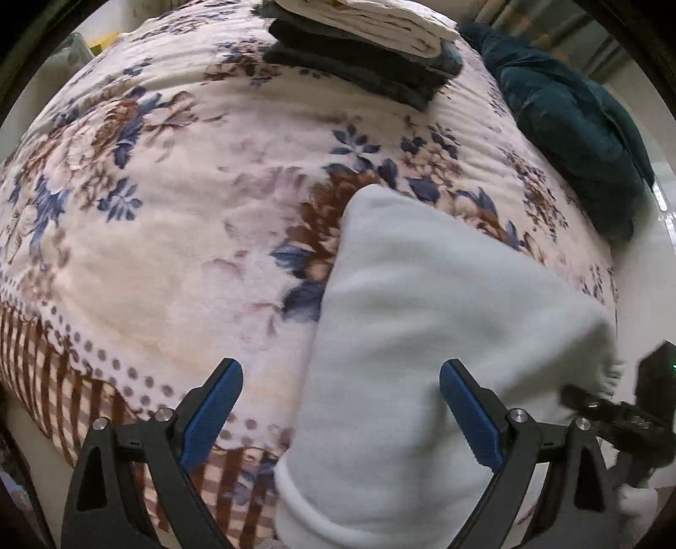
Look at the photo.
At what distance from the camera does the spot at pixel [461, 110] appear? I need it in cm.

It's about 40.2 cm away.

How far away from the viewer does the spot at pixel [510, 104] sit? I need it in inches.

It's about 18.3 in away.

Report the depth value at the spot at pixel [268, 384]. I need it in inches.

About 8.4 in from the camera.

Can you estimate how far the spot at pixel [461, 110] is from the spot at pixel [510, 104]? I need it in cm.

It comes to 26.8 cm.

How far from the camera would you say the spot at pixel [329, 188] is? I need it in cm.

About 27.2 cm from the camera.

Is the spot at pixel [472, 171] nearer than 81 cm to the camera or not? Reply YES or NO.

YES.

